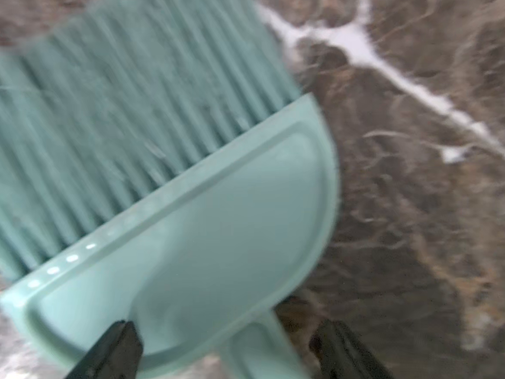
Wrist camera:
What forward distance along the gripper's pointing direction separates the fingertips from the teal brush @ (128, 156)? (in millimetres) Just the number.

34

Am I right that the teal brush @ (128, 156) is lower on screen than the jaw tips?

no

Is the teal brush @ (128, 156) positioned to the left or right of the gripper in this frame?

left

